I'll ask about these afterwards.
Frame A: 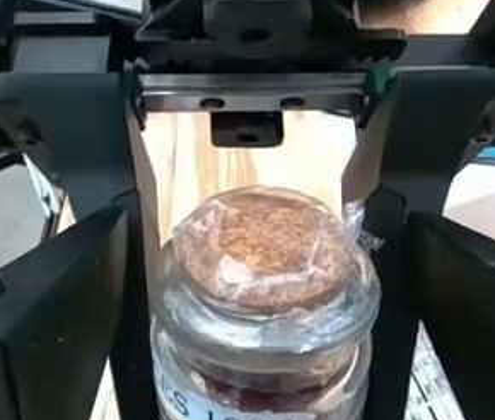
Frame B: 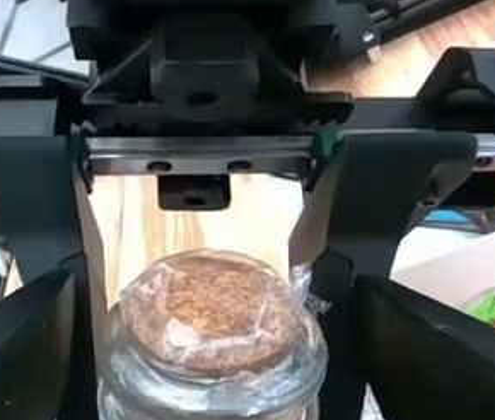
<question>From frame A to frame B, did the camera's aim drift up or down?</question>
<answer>up</answer>
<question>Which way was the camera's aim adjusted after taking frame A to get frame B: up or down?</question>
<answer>up</answer>
